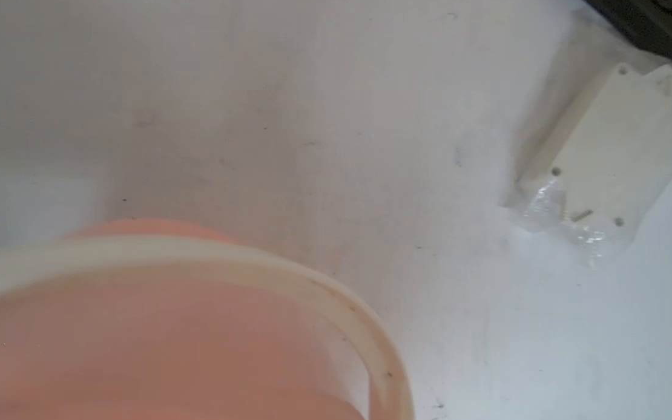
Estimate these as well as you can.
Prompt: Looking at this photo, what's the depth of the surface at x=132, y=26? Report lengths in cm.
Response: 29

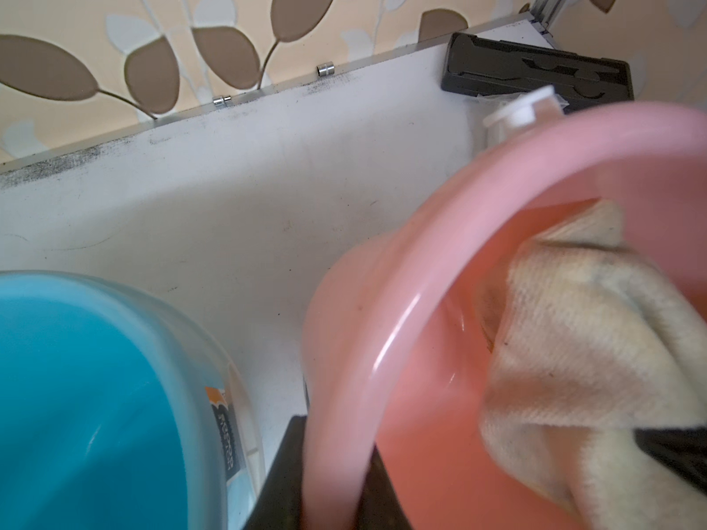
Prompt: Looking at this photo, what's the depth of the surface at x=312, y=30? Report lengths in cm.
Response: 42

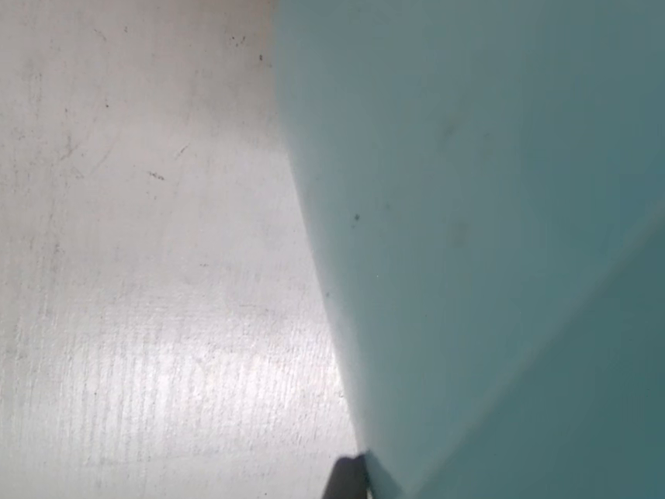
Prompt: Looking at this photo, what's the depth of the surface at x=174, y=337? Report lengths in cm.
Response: 26

